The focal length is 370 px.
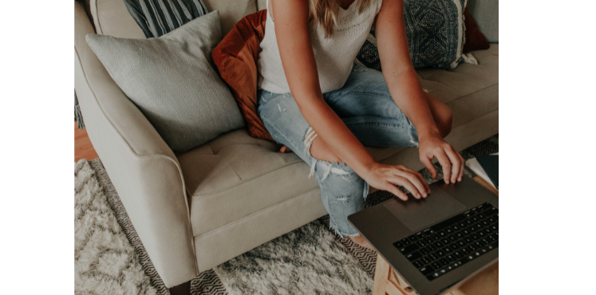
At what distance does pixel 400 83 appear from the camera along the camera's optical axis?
3.65 ft

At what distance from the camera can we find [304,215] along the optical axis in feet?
3.94

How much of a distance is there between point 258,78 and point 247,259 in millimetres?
616

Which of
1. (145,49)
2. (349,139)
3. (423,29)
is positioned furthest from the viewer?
(423,29)

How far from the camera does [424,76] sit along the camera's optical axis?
1.68 m

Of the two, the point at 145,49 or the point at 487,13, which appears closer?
the point at 145,49

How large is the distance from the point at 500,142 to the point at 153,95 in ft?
3.05

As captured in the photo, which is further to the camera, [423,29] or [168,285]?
[423,29]

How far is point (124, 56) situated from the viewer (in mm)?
1079

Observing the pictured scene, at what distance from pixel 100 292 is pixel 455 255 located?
100 centimetres

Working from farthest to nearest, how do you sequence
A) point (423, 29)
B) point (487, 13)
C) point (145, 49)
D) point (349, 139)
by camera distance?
point (487, 13), point (423, 29), point (145, 49), point (349, 139)

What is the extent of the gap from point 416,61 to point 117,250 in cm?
142

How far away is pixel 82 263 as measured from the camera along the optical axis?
1.21 meters

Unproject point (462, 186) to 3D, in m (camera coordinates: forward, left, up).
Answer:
(0.85, -0.37, -0.09)

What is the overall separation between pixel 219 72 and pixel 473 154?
4.23ft

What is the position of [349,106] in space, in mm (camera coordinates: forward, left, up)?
(1232, -168, 136)

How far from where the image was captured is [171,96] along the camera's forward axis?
1101 millimetres

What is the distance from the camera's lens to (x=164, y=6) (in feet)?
4.34

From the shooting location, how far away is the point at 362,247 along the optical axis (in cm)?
127

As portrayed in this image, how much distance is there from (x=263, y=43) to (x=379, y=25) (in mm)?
377

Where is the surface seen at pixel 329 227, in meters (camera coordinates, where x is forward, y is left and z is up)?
(1.36, -0.12, -0.29)

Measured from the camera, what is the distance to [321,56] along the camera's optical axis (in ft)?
3.70

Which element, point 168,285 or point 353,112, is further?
point 353,112
